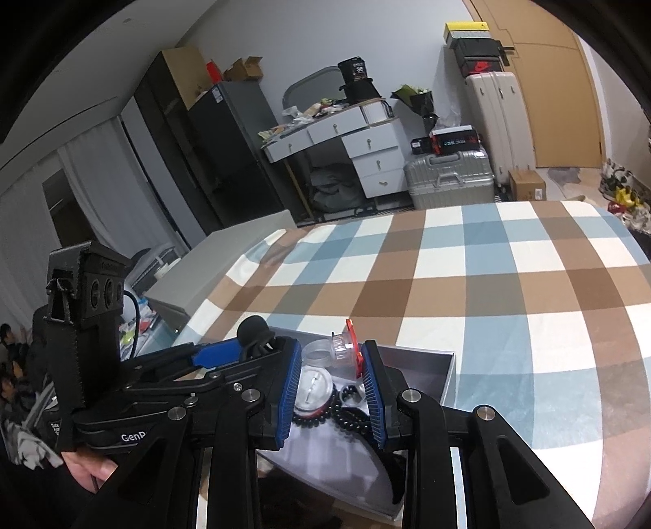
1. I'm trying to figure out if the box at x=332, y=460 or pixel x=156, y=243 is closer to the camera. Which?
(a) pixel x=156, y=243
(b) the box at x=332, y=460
(b)
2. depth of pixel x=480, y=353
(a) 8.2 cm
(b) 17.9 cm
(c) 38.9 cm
(b)
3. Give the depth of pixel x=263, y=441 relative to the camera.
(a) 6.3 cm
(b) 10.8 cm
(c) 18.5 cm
(a)
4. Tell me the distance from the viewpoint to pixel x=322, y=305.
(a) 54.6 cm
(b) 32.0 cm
(b)
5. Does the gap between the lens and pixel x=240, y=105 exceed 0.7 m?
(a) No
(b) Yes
(b)
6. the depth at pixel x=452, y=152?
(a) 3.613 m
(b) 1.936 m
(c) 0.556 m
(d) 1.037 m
(d)
